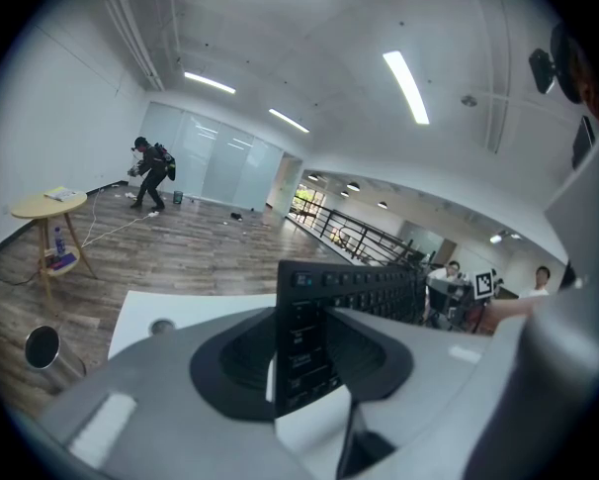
Any idea how far point (298, 119) is from point (225, 302)?
(1) 7.55 m
(2) 5.36 m
2
How far off is point (202, 139) from whoever took this picture?
(1) 5.69 m
(2) 2.98 m
2
Is point (252, 292) nearer than 2 m to the camera or not?
(1) No
(2) Yes
2
From where this photo was taken, how far away is point (225, 302)?
(1) 0.36 m
(2) 1.35 m
(3) 0.19 m
(4) 0.70 m
1
Depth estimate for point (361, 152), please.
(1) 0.48 m
(2) 3.35 m
(3) 1.75 m
(4) 0.91 m
2
What's the z-distance of point (298, 119) from the camera?
(1) 3.94 m
(2) 5.66 m
1
Measure point (289, 241) to point (178, 143), straight line.
(1) 6.39 m
(2) 3.77 m
2
